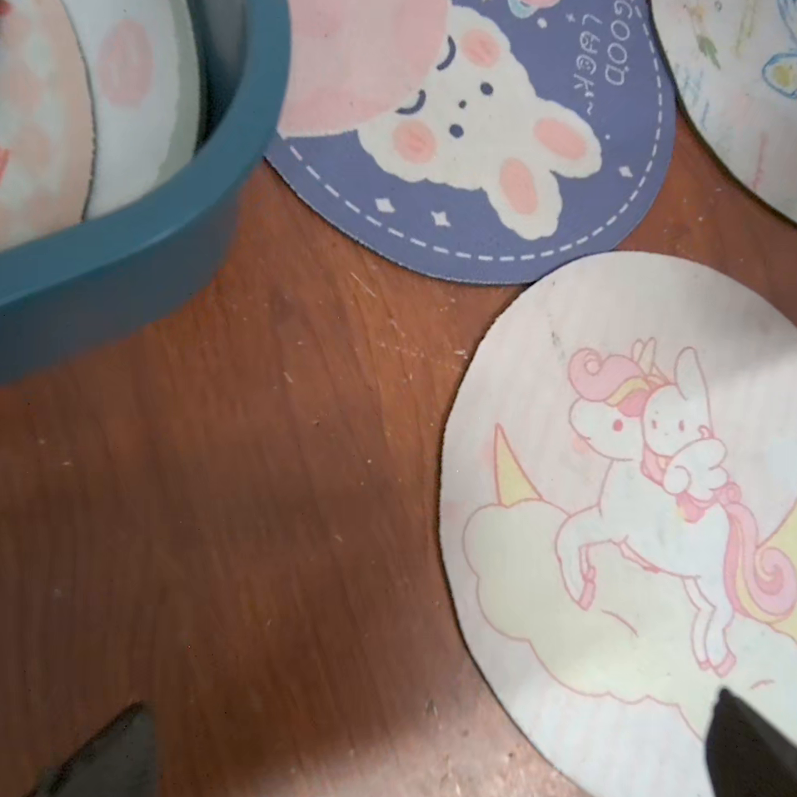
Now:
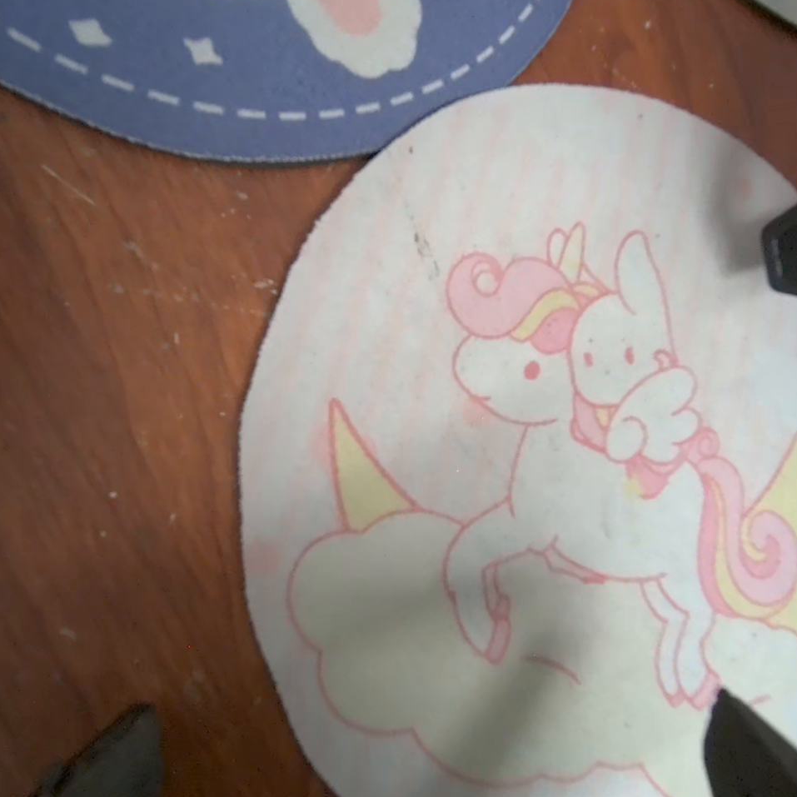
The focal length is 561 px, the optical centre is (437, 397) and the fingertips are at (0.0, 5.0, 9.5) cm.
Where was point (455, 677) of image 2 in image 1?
[558, 612]
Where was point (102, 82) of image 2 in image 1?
[388, 231]
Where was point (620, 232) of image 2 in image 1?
[678, 346]
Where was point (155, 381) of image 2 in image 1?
[397, 399]
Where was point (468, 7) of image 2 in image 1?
[589, 203]
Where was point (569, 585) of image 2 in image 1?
[634, 569]
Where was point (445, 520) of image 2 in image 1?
[558, 510]
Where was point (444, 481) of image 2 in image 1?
[559, 486]
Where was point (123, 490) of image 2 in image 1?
[375, 459]
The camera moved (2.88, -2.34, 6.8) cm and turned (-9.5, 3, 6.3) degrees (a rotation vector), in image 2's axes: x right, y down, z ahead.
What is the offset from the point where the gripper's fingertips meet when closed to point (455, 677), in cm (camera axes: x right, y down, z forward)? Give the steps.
Same point in image 1: (558, 612)
Lens distortion: small
Corrected for the turn = (558, 612) rotated by (9.5, -3, -6.3) degrees = (539, 497)
Disparity in y = 497 - 677 = -180 px
Pixels from centre = 497 - 397 = 100 px
Depth = (focal length * move down - pixels from centre * move ahead) / disparity = (561 * (-2.34) - 100 * 6.8) / (-180) = (-1312.74 - 680) / (-180) = -1992.74 / (-180) = 11.1 cm
Right of the camera ≈ 0.4 cm
Down from the camera ≈ 5.2 cm
From the fingertips = (right, down, depth) - fingertips = (0.4, 5.2, 11.1) - (0.0, 5.0, 9.5) = (0.4, 0.2, 1.6) cm
Between the fingers? maybe
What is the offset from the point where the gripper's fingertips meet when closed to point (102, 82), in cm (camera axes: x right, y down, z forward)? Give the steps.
Same point in image 1: (388, 231)
Lens distortion: small
Corrected for the turn = (388, 231) rotated by (9.5, -3, -6.3) degrees = (329, 131)
Disparity in x = 329 - 102 = 227 px
Pixels from centre = 329 - 437 = -108 px
Depth = (focal length * move right - pixels from centre * move ahead) / disparity = (561 * 2.88 - (-108) * 6.8) / 227 = (1615.68 - (-734.4)) / 227 = 2350.08 / 227 = 10.4 cm
Right of the camera ≈ -6.2 cm
Down from the camera ≈ -5.5 cm
From the fingertips = (right, down, depth) - fingertips = (-6.2, -5.5, 10.4) - (0.0, 5.0, 9.5) = (-6.2, -10.5, 0.9) cm
Between the fingers? no
